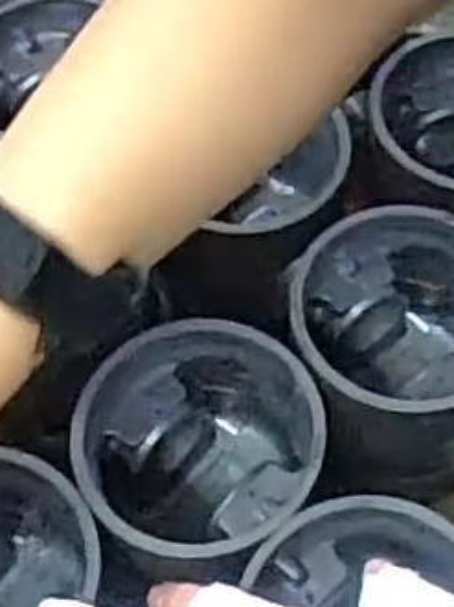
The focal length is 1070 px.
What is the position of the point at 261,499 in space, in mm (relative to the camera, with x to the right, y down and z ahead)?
(13, 71, 395)

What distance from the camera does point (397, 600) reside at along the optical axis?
0.34 m

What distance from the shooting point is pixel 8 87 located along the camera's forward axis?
514 mm

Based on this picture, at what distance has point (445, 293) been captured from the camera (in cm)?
47.1

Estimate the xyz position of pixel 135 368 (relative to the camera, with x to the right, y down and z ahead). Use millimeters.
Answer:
(-35, 25, 416)

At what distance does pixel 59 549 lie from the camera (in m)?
0.44

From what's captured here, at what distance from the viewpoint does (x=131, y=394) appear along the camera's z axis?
1.369 feet

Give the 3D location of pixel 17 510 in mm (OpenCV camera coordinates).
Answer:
(-84, 83, 440)

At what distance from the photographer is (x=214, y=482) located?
462 mm

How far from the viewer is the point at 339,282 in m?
0.44

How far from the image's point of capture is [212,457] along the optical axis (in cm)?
46.2

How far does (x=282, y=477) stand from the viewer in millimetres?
400

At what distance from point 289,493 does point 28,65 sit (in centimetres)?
25.0
